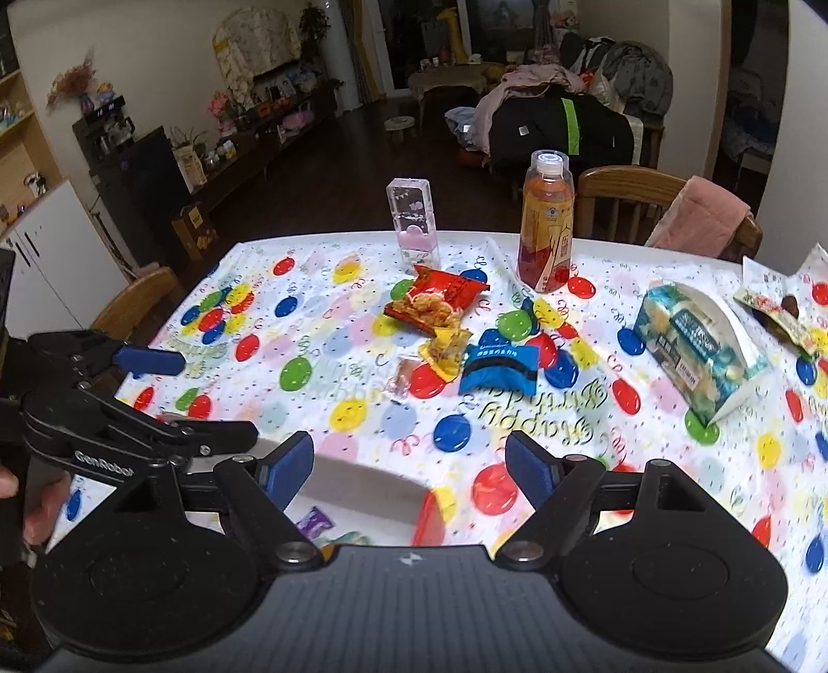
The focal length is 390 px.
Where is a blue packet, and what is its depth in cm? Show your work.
Position in the image: (501, 365)
Opposite edges: (463, 369), (537, 370)
Apparent span = √((537 - 463)² + (370 - 369)²) = 74 px
True span ≈ 8.2 cm
Distance = focal length · true span / apparent span = 390 · 8.2 / 74 = 43.2 cm
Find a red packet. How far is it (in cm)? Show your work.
Position in the image: (438, 297)
Opposite edges: (421, 329), (448, 273)
Apparent span = √((448 - 421)² + (329 - 273)²) = 62 px
True span ≈ 7.7 cm
Distance = focal length · true span / apparent span = 390 · 7.7 / 62 = 48.4 cm
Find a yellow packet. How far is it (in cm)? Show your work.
Position in the image: (444, 351)
Opposite edges: (435, 371), (449, 327)
Apparent span = √((449 - 435)² + (371 - 327)²) = 46 px
True span ≈ 5.5 cm
Distance = focal length · true span / apparent span = 390 · 5.5 / 46 = 46.6 cm
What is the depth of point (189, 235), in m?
2.10
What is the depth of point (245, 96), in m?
2.68
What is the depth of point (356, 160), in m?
2.79
